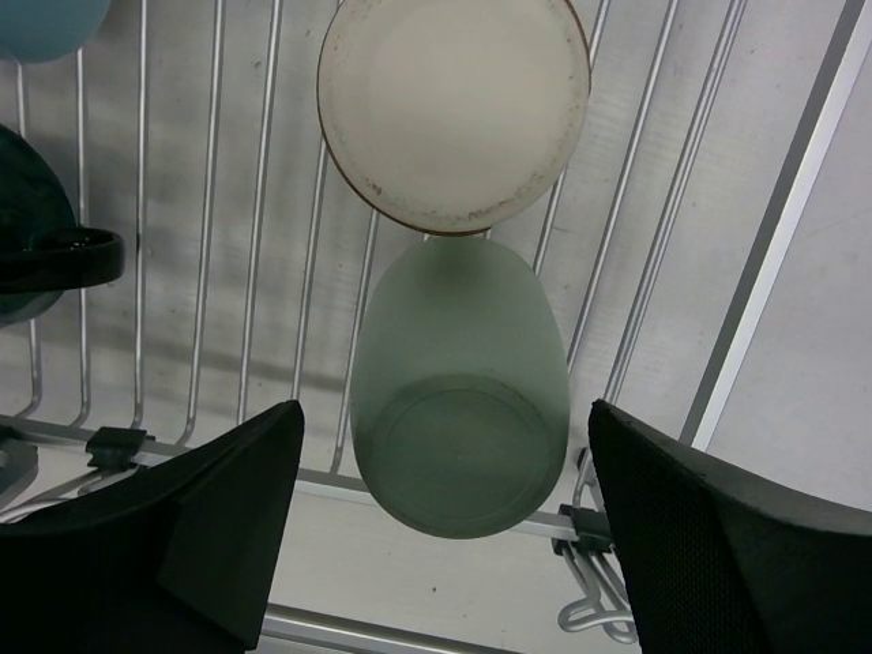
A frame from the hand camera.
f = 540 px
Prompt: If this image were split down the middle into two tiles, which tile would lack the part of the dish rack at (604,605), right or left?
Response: Left.

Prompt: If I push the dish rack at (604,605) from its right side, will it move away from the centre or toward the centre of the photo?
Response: Toward the centre.

